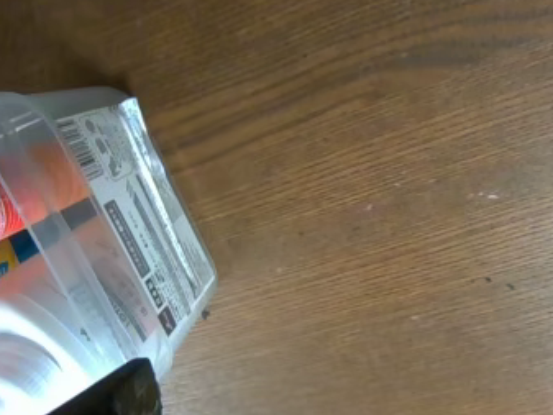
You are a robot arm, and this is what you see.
the container at pixel [94, 307] side relative to gripper (left/right)	Left
forward gap from the fingertips along the approach axis to the container at pixel [94, 307]	0.068 m
